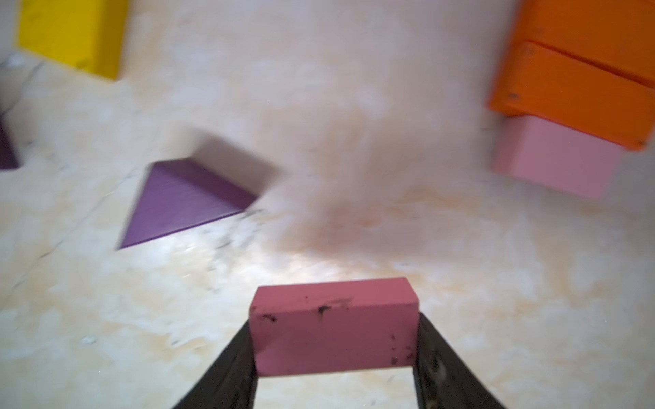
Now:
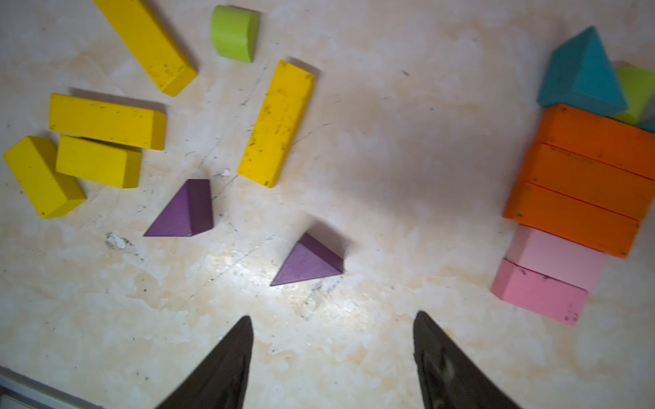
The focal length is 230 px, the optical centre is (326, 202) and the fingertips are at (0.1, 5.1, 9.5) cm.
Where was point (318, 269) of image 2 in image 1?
[200, 209]
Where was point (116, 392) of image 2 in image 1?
out of view
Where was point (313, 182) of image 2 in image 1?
[186, 68]
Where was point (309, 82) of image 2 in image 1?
out of view
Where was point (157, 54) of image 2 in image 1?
out of view
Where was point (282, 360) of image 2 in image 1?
[191, 353]
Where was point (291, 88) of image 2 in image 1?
out of view
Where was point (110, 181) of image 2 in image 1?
out of view
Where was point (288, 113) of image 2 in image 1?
out of view
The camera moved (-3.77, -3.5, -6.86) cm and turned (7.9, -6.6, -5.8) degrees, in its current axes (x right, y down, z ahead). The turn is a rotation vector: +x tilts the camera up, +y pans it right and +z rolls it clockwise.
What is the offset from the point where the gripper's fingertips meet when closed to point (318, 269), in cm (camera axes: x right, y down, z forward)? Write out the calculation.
Same point in image 1: (200, 209)
Lens distortion: small
Without the rotation = (200, 209) rotated by (-7.9, 6.6, 5.8) degrees = (230, 229)
Parallax in x = 230 - 318 = -88 px
Pixels from centre = 230 - 326 = -96 px
Depth = (focal length * move right - pixels from centre * move ahead) / parallax = (230 * (-3.77) - (-96) * (-6.86)) / (-88) = (-867.1 - 658.56) / (-88) = -1525.66 / (-88) = 17.3 cm
Right of the camera: about -0.6 cm
Down from the camera: about 4.7 cm
From the fingertips = (right, down, depth) - fingertips = (-0.6, 4.7, 17.3) - (0.1, 5.1, 9.5) = (-0.7, -0.4, 7.8) cm
Between the fingers? no
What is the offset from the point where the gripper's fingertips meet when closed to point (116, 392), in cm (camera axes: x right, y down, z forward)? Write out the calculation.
Same point in image 1: out of view, so can't triangulate
Depth by eye: about 21.5 cm
Right of the camera: about -19.8 cm
Down from the camera: about 16.6 cm
From the fingertips = (right, down, depth) - fingertips = (-19.8, 16.6, 21.5) - (0.1, 5.1, 9.5) = (-19.9, 11.5, 12.0) cm
Between the fingers? no
